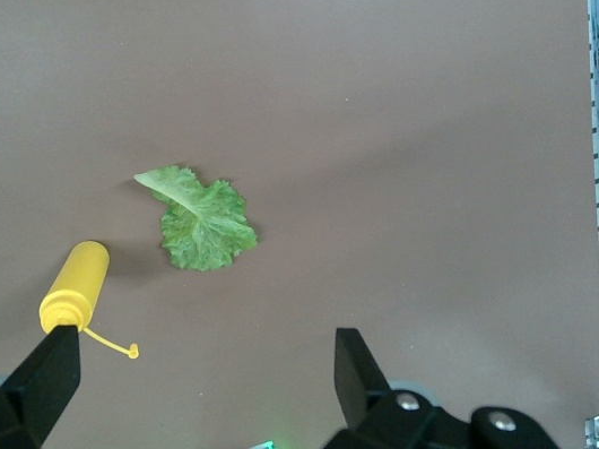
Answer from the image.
Input: Hey, if someone wanted to slide the yellow squeeze bottle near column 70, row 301 so it lines up with the gripper, would they push it right or left in the photo?
Output: Right
Input: Along the horizontal axis of the image, is the yellow squeeze bottle left or right of the green lettuce leaf?
Output: Left
Input: Which vertical direction in the frame gets the yellow squeeze bottle over to the green lettuce leaf?
Output: Up
